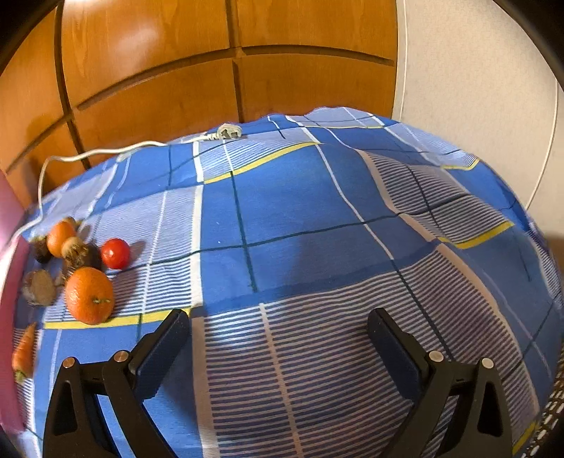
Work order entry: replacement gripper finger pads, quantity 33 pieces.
Need to know if the spot at column 441, row 160 is further from the camera than the spot at column 358, row 93. Yes or no? -> no
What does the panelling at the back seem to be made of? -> Varnished wood.
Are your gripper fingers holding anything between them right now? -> No, there is nothing held between them.
depth from camera for the point at column 115, row 253 -> 13.3 cm
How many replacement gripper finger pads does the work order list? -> 33 pieces.
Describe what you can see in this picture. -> A bed or similar surface is covered with a blue striped cloth, with a few round orange, red and brown items and a pink object at the left, wooden panelling behind, and two black gripper fingers at the bottom.
